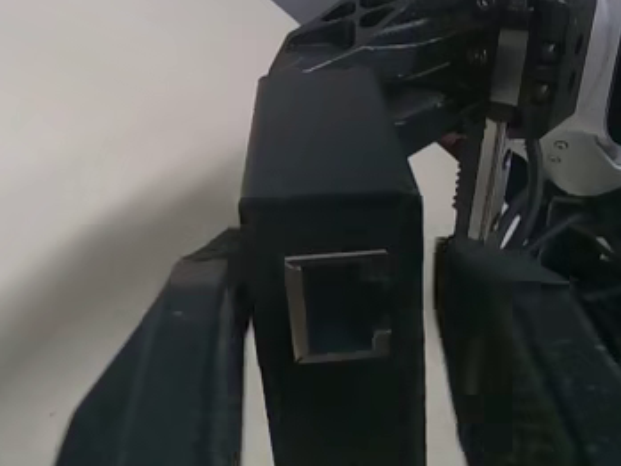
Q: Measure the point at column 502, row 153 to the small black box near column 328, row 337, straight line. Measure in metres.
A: I get 0.118 m.
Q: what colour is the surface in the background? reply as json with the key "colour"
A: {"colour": "off-white"}
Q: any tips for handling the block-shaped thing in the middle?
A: hold it evenly by its sides
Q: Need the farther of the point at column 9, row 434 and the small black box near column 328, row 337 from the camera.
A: My answer is the point at column 9, row 434.
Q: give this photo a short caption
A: dark block between two gripper fingers
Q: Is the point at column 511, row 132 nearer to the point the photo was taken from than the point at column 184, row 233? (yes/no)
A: Yes
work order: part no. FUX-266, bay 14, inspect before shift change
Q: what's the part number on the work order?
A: the part number is FUX-266.
